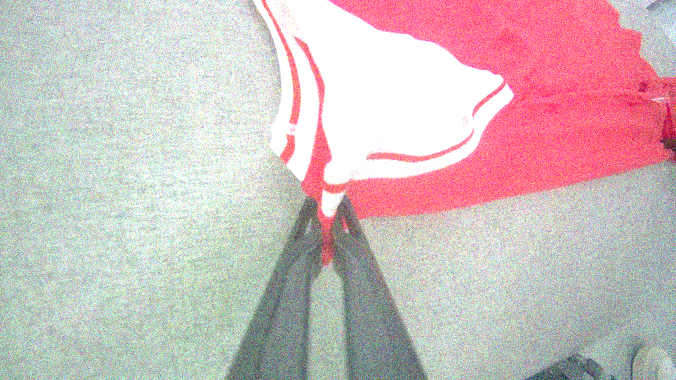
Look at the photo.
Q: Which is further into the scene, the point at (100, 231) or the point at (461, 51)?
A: Probably the point at (461, 51).
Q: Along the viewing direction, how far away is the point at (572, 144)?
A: The camera is 19.6 centimeters from the point at (572, 144).
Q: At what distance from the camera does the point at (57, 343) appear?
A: Looks like 9.9 centimeters.
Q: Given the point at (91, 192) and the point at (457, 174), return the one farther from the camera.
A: The point at (457, 174) is deeper.
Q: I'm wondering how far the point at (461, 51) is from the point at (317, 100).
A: Approximately 13.2 centimeters.
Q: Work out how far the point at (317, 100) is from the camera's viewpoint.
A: 13.1 centimeters.
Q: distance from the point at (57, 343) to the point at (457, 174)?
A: Looks like 21.2 centimeters.
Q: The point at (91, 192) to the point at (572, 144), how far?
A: I get 31.0 centimeters.
